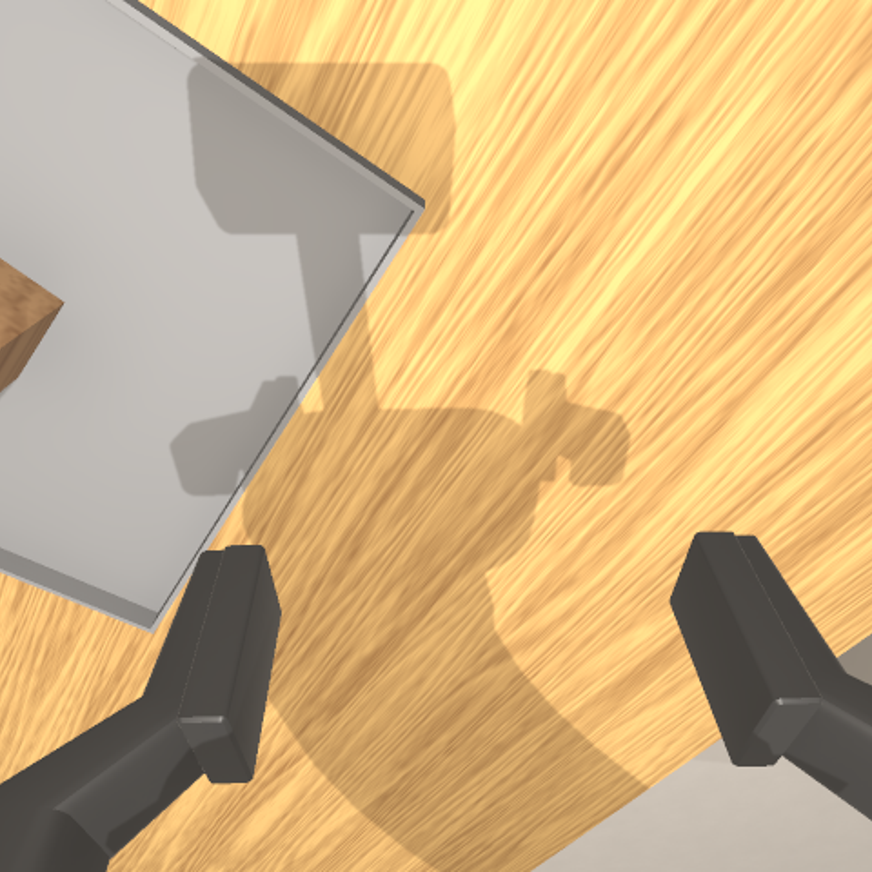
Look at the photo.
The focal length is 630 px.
Looking down the gripper's axis, the fingertips are behind the tray @ (144, 266) by 0.127 m.
To line the gripper up with the tray @ (144, 266), it needs to move 0.097 m left.
In this image, the spot at pixel (554, 720) sits on the gripper's right.
With the gripper as reference, the spot at pixel (605, 734) sits to the right.
From the look of it, the spot at pixel (554, 720) is 0.337 m from the camera.
